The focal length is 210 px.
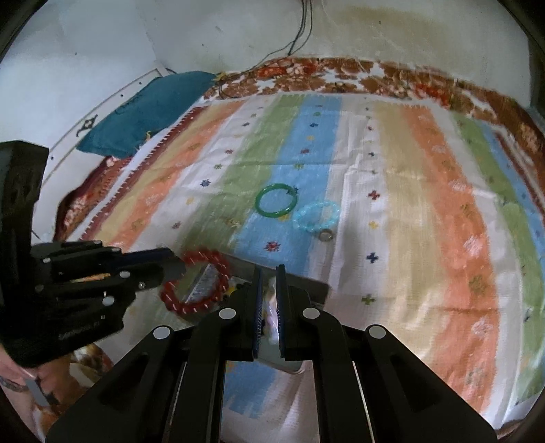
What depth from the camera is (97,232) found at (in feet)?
1.339

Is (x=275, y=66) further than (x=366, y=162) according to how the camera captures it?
Yes

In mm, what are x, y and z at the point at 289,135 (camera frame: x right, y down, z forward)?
(41, -206, 478)

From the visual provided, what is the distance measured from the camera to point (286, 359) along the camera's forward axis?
6.6 cm

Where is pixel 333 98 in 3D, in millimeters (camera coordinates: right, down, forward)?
(196, -396, 579)

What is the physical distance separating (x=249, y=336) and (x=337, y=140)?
450 millimetres

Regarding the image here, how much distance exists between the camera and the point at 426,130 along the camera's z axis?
1.359ft

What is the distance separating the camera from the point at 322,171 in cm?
37.7

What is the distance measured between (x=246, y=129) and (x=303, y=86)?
0.349m

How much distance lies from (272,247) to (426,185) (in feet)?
0.975

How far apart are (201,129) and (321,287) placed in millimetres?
622

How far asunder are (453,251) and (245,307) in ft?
1.042

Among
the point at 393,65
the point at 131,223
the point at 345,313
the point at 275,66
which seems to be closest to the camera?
the point at 345,313

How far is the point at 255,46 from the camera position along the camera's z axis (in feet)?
2.462

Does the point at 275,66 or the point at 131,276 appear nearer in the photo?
the point at 131,276

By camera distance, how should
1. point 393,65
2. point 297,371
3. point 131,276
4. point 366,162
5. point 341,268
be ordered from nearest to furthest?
point 131,276 < point 297,371 < point 341,268 < point 366,162 < point 393,65

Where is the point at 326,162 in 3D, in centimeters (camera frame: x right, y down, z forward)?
(10.6, -11.5, 39.1)

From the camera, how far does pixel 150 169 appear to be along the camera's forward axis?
0.535m

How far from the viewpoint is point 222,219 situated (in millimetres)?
352

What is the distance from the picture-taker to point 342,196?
331 millimetres

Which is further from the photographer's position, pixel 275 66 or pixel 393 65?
pixel 275 66

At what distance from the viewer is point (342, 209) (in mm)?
315

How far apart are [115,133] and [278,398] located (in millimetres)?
969
